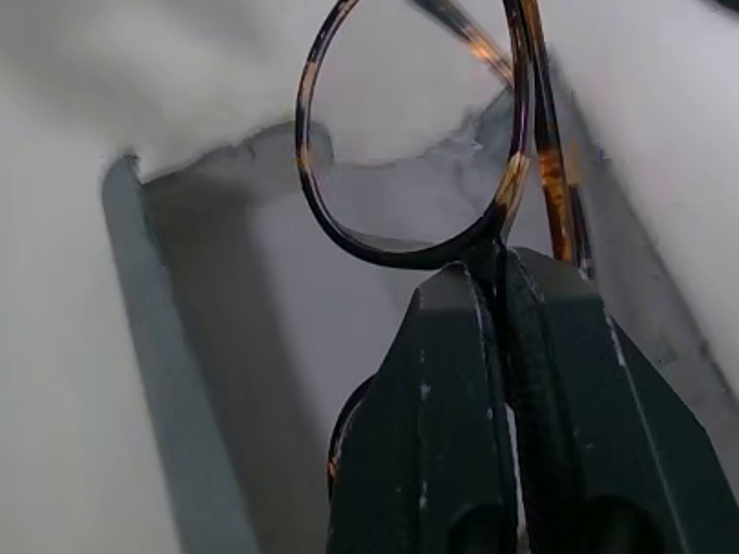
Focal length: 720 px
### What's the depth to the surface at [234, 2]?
Approx. 8.6 inches

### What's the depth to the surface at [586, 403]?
Approx. 2.5 inches

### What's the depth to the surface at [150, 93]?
Approx. 8.0 inches

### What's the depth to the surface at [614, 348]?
Approx. 2.7 inches

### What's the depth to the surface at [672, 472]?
Approx. 2.3 inches

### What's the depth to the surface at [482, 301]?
Approx. 3.2 inches

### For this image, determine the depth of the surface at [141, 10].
Approx. 8.5 inches

